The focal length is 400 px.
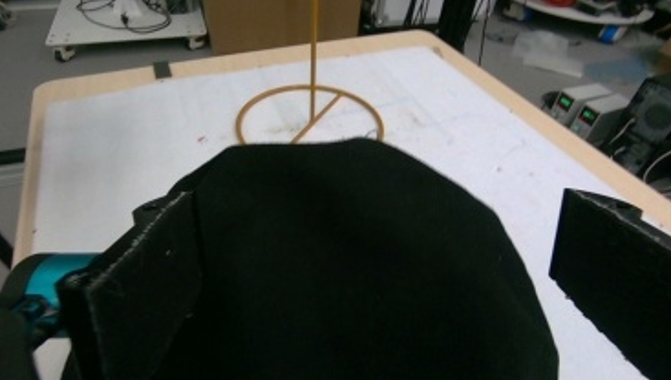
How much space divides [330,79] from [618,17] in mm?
2649

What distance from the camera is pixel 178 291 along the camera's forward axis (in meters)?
0.076

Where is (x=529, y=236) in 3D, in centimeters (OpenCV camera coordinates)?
(16.7, 4.0, 34.1)

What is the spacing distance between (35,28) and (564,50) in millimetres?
2817

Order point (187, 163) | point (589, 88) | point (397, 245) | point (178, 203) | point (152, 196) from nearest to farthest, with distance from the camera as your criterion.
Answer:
point (178, 203), point (397, 245), point (152, 196), point (187, 163), point (589, 88)

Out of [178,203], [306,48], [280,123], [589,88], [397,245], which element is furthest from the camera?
[589,88]

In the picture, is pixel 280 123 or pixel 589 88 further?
pixel 589 88

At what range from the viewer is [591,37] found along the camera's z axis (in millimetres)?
2446

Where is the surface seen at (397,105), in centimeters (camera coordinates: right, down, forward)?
(7.6, -10.3, 48.2)

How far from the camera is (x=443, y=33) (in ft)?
4.540

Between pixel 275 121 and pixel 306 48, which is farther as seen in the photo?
pixel 306 48

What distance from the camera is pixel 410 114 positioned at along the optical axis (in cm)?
46.8

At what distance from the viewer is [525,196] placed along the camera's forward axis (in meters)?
0.378

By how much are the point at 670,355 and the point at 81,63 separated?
2.134 meters

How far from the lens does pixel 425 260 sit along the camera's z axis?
4.14 inches

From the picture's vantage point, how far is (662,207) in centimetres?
38.4

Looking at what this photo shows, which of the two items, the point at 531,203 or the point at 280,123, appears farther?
the point at 280,123

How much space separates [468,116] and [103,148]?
400 millimetres

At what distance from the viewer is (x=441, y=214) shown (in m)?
0.115

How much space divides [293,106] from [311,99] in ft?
0.157

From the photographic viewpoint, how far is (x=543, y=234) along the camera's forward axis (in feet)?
1.128

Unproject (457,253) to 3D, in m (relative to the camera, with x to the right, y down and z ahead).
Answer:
(0.033, 0.017, 0.108)
